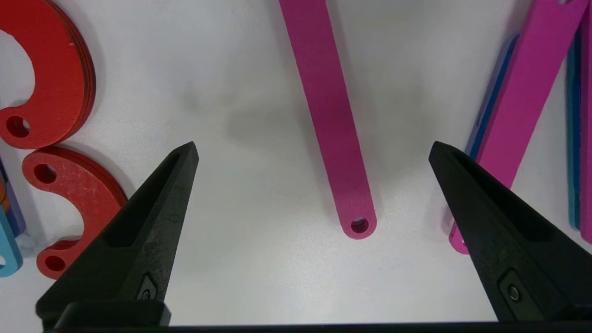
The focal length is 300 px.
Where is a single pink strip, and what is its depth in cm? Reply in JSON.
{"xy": [333, 120], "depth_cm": 13.5}
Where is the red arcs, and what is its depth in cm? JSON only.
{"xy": [70, 92], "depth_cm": 12.7}
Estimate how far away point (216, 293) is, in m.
0.17
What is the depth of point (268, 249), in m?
0.16
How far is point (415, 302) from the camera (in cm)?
17.7
